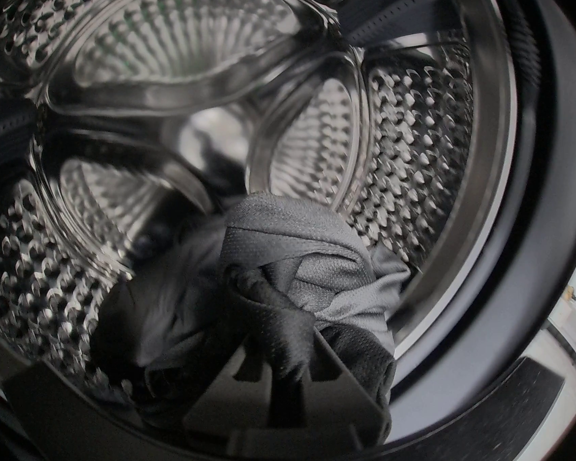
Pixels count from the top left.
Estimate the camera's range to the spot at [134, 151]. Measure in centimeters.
The spot at [134, 151] sits about 14 centimeters away.
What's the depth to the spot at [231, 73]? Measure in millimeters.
134 millimeters.
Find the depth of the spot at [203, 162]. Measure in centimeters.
Approximately 17 centimeters.
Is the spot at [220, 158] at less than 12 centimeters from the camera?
no
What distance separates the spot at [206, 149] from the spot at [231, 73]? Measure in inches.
Just about 3 inches.
